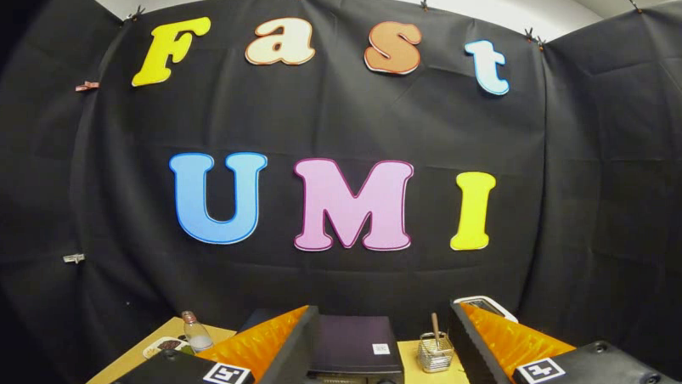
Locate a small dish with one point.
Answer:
(166,345)

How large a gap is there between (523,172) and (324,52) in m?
0.825

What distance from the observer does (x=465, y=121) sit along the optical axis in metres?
0.791

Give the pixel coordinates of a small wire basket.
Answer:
[436,353]

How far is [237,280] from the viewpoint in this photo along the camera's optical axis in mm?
797

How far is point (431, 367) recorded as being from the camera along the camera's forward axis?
568 mm

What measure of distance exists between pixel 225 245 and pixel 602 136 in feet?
4.430

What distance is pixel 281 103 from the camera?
76.7cm

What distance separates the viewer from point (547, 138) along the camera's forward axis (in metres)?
0.809

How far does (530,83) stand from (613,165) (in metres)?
0.491

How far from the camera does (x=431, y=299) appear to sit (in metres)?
0.814

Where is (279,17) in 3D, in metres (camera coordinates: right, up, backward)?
(-0.250, 0.681, -0.742)

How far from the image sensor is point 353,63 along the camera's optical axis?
764 millimetres

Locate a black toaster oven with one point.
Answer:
(352, 368)

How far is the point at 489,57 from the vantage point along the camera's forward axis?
0.773 metres

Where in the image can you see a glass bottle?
(197, 333)

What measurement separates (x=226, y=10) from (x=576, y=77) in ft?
4.586

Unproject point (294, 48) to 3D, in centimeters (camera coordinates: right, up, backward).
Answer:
(-17.1, 52.0, -75.2)
